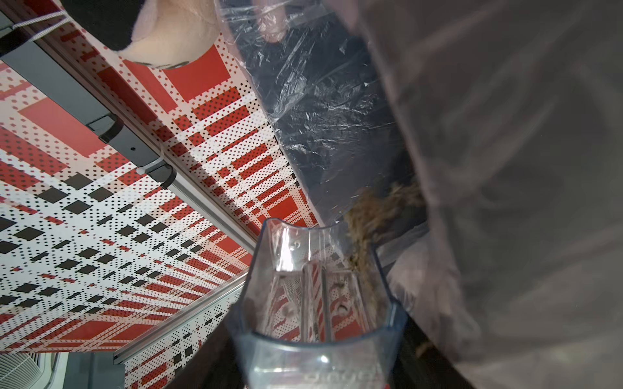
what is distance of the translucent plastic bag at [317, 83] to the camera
0.215 metres
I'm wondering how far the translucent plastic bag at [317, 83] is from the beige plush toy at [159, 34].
0.131 metres
